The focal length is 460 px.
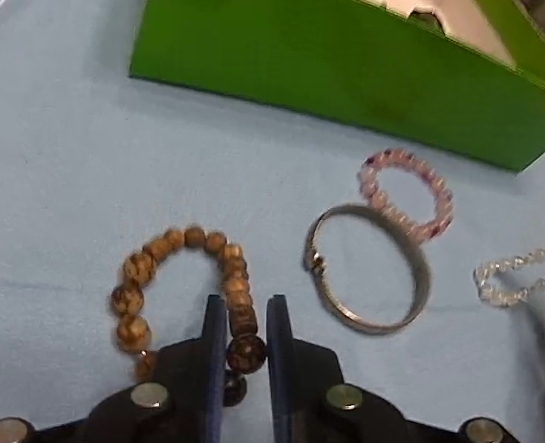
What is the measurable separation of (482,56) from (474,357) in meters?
0.148

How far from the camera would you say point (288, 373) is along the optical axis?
3.45 inches

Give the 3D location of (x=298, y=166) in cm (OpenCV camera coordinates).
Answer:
(1.3, -2.6, 21.4)

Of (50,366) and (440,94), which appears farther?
(440,94)

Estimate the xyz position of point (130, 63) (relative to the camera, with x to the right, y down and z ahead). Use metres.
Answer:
(-0.068, -0.075, 0.202)

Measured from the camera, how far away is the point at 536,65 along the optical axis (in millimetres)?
287

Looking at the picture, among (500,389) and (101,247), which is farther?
(500,389)

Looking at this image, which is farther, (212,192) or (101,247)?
(212,192)

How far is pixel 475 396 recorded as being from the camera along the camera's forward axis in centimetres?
19.1

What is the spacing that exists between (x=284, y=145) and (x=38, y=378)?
14.9cm

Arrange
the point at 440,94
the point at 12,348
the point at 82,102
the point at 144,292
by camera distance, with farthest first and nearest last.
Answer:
the point at 440,94
the point at 82,102
the point at 144,292
the point at 12,348

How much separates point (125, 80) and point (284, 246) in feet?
0.344

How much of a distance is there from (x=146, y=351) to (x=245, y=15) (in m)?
0.135

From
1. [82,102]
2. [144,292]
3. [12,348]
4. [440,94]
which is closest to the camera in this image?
[12,348]

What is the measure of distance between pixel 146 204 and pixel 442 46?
0.152 m

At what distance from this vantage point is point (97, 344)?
139mm

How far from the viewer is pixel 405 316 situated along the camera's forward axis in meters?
0.197

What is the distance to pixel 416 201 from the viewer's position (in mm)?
237

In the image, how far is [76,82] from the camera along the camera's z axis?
0.185 metres

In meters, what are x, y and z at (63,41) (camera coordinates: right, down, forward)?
(-0.101, -0.086, 0.192)

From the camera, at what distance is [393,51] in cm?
19.7

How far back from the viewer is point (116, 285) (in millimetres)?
151

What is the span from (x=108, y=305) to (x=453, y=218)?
188 millimetres
